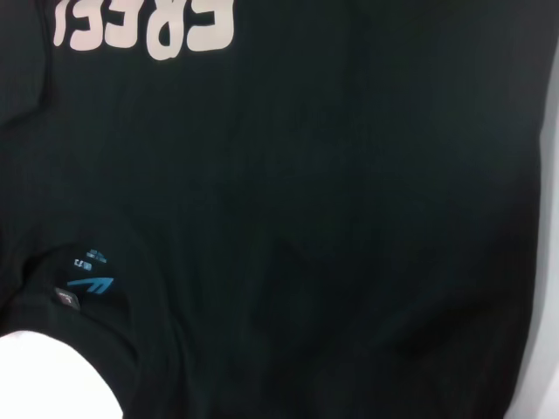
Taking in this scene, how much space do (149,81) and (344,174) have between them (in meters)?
0.150

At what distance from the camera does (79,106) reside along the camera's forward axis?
0.359 metres

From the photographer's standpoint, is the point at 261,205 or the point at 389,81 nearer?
the point at 389,81

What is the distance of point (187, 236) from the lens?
0.287 meters

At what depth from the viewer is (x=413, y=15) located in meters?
0.223

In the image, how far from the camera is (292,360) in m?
0.240

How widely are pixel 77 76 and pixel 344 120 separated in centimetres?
21.8

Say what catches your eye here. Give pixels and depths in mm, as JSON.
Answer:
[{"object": "shirt", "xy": [349, 218], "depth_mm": 231}]

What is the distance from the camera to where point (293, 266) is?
9.65 inches

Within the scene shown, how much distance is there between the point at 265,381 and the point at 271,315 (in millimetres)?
30

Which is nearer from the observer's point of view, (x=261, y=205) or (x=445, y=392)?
(x=445, y=392)

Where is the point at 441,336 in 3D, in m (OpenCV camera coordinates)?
(0.060, 0.048, 0.204)

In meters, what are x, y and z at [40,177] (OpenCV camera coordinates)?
(-0.171, -0.023, 0.374)

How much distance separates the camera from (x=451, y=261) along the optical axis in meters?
0.204

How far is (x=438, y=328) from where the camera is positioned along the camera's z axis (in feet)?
0.672

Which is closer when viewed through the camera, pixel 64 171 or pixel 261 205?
pixel 261 205

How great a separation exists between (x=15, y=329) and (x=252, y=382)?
0.657ft

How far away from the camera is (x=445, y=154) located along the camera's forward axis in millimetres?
209
